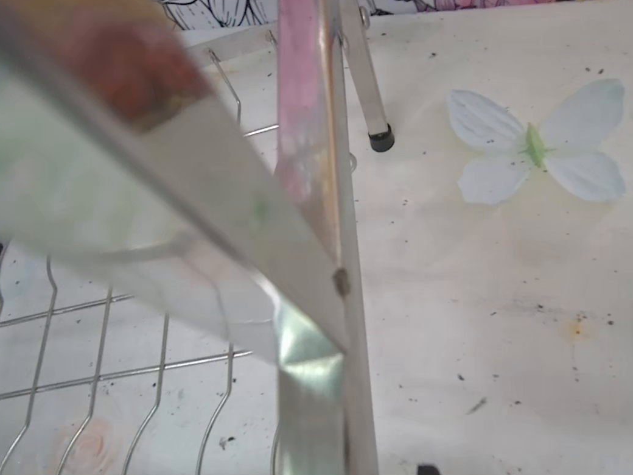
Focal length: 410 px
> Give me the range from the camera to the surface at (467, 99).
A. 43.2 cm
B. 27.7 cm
B
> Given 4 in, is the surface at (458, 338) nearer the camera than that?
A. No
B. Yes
A
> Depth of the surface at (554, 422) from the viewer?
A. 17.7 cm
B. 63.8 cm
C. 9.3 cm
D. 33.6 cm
A
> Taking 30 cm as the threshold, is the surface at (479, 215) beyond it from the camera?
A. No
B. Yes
A
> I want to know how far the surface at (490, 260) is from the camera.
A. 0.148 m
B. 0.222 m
B
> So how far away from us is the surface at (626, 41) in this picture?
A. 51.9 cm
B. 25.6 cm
B
